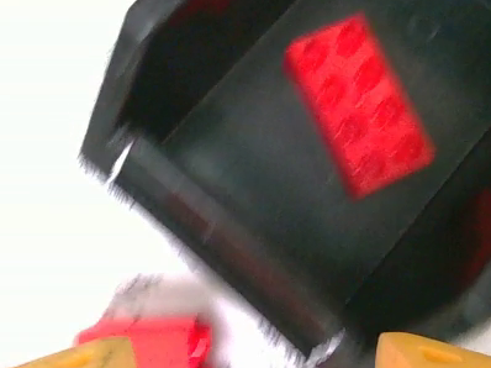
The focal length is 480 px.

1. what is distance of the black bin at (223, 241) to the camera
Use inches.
About 5.9 inches
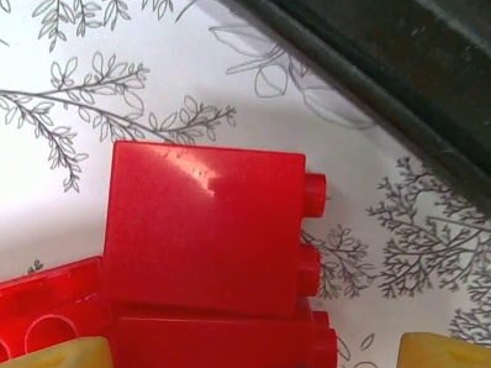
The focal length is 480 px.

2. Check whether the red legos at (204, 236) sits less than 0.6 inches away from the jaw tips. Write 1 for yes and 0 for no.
0
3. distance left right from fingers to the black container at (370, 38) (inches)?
Right by 0.8 inches
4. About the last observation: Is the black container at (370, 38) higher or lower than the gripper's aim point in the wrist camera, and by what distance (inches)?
Up by 2.2 inches
